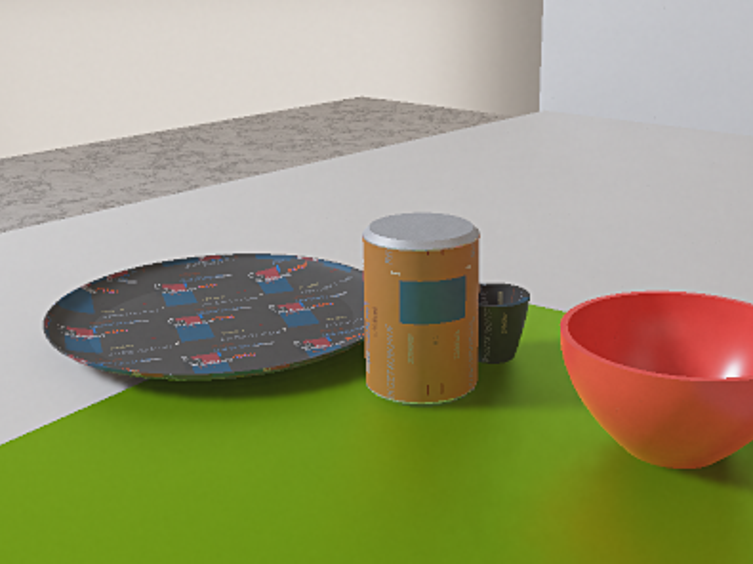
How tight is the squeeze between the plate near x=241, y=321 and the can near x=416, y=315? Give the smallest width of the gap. 18 mm
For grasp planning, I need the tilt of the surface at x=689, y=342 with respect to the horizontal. 66°
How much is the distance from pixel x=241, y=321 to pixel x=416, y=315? 207 mm
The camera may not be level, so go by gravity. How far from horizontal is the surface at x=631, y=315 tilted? 78°
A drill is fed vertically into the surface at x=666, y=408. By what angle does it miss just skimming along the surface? 17°
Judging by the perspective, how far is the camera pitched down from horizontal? 19°
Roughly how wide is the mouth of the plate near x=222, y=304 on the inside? 260 mm
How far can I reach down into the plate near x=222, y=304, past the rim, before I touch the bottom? 14 mm
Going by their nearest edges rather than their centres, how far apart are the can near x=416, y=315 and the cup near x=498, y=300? 10 mm
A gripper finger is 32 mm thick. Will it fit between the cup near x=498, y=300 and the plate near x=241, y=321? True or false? True
